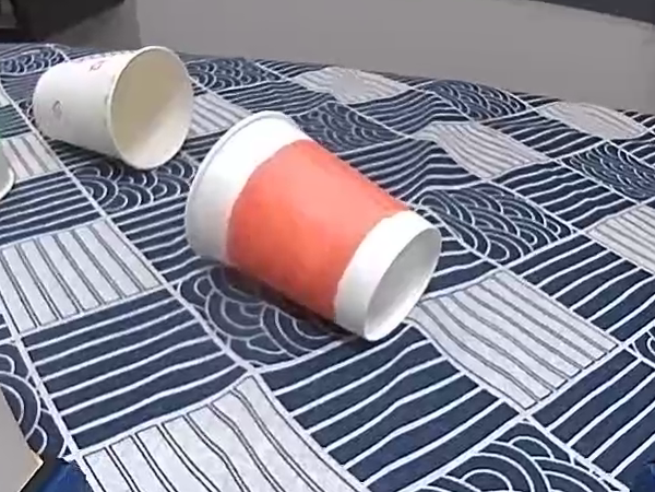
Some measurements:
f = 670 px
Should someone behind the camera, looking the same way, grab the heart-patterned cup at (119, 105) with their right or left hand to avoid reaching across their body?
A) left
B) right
A
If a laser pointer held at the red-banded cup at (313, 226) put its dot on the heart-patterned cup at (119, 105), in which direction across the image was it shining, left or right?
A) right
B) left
B
